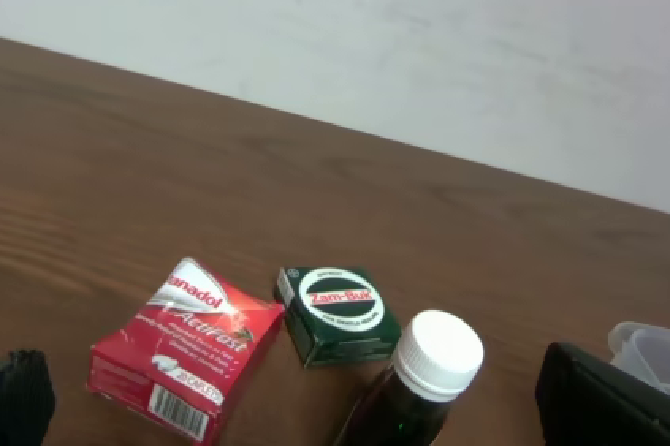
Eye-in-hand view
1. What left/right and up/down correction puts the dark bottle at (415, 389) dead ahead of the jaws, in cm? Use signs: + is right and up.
+5.1, -8.2
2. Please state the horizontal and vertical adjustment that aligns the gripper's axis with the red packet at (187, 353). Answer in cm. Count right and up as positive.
-4.7, -11.5
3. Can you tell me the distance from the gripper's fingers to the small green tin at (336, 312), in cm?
23.7
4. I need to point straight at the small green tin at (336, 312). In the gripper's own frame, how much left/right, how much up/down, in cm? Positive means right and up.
+3.4, -14.1
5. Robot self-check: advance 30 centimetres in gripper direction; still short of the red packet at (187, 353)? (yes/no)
no
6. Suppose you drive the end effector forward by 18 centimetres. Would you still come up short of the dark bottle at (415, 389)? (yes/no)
no
